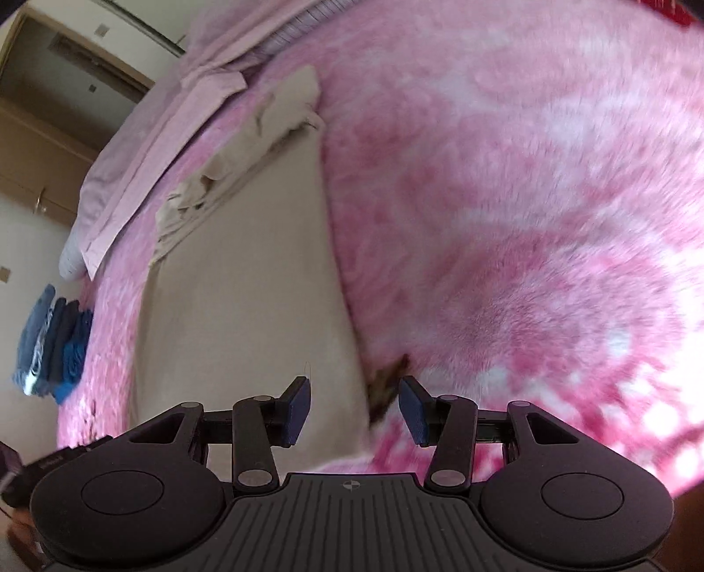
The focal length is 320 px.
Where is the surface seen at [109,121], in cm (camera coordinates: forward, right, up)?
(188.4, -188.6, 149.6)

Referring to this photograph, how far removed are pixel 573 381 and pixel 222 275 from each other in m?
0.32

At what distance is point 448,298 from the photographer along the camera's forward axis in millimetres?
184

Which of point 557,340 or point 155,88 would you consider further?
point 155,88

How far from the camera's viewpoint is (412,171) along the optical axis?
230 mm

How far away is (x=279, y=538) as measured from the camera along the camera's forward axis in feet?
0.14

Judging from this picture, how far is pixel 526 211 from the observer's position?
0.546ft

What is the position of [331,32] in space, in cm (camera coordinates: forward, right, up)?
(45.1, -1.6, 49.7)

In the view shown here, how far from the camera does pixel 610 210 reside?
0.13 meters

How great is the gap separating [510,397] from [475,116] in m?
0.20

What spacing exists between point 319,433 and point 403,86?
1.041 feet

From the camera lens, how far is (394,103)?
0.27 m

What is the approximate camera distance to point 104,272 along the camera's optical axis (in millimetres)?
823

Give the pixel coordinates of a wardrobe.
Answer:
(57, 97)

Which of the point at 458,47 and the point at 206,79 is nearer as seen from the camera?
the point at 458,47

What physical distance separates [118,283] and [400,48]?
0.74m

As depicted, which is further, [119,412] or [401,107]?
[119,412]

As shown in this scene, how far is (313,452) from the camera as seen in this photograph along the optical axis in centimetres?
19.0
